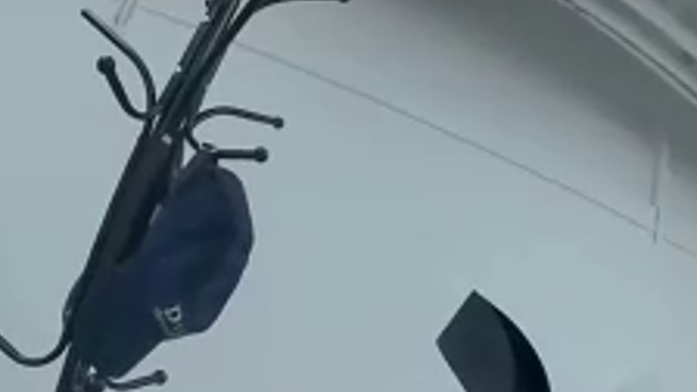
- estimated width of the dark blue cap located at (x=175, y=250) (millimeters): 121
- the coat rack located at (x=126, y=210) camera depth (millimeters): 537
- depth of the dark blue cap located at (x=175, y=250) (millimeters): 512
